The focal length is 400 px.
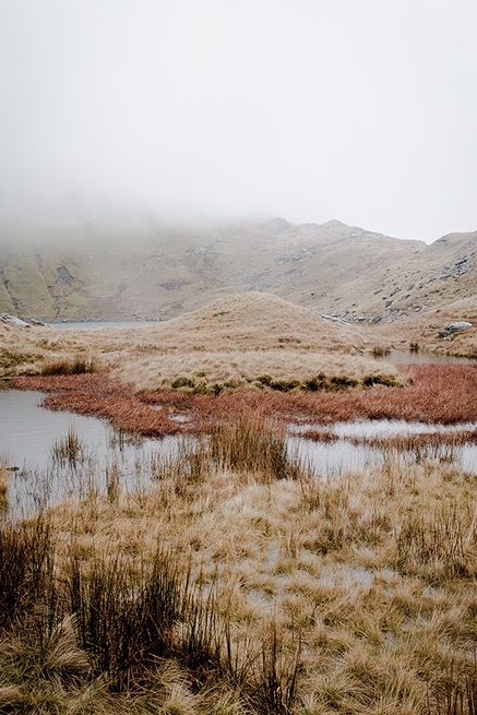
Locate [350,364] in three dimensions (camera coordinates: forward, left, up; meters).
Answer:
(29.34, -8.21, -0.53)

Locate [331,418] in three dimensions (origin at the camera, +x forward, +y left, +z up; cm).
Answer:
(1761, -408, -272)

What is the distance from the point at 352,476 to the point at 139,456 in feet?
20.3

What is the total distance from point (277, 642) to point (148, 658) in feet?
4.55

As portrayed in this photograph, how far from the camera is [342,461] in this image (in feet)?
39.1

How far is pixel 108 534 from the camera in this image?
22.8 ft

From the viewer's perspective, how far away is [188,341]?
168 feet

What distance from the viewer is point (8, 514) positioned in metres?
7.35

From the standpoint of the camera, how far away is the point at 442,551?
247 inches

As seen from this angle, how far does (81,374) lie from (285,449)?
72.0 ft

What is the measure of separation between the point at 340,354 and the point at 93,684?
122 ft

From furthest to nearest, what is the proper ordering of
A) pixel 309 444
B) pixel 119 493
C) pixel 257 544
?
pixel 309 444 → pixel 119 493 → pixel 257 544

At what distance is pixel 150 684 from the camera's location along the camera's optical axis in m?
3.68

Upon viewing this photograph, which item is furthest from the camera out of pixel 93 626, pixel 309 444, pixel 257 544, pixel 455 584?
pixel 309 444

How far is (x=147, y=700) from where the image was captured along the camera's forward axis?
356 cm

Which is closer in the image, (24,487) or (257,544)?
(257,544)

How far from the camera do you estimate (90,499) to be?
8.13 meters

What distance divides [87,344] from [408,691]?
50206 millimetres

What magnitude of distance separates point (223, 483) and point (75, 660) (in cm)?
582

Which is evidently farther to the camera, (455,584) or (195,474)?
(195,474)

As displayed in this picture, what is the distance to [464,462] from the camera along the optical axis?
1186 cm

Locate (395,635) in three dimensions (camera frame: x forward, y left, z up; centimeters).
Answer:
(460, -184, -326)
